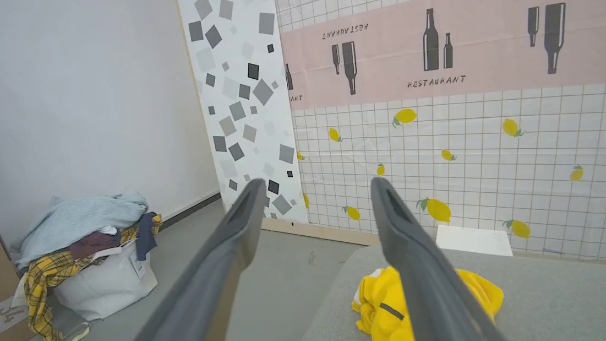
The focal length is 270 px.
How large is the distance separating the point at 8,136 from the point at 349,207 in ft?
4.60

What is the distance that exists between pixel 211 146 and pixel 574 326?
1.38m

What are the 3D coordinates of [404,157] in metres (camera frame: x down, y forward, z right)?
(-0.048, 0.966, 0.365)

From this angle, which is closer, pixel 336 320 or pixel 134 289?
pixel 336 320

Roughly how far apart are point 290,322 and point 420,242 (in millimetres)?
936

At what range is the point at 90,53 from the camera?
48.39 inches

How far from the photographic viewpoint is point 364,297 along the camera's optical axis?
1.269 ft

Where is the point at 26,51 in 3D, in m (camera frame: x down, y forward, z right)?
(-0.485, 1.037, -1.128)

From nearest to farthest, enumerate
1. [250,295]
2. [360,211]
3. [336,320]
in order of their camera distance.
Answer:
1. [336,320]
2. [250,295]
3. [360,211]

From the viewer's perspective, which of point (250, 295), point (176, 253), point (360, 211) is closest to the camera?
point (250, 295)

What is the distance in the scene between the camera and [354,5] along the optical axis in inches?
34.34

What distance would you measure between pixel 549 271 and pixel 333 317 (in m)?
0.36

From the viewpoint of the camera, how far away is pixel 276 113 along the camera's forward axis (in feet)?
3.76

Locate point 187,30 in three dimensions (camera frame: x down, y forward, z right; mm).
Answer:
(-639, 1202, -524)

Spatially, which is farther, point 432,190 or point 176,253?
point 176,253

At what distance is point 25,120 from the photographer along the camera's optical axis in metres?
1.06

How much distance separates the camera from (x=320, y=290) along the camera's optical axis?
3.243ft

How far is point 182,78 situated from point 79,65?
1.741 ft

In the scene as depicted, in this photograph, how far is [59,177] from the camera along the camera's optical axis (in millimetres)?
1175

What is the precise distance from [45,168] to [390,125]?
1.44 meters

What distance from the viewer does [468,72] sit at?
794 millimetres

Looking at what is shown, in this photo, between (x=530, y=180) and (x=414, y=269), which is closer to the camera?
(x=414, y=269)

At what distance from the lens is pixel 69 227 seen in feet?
2.96
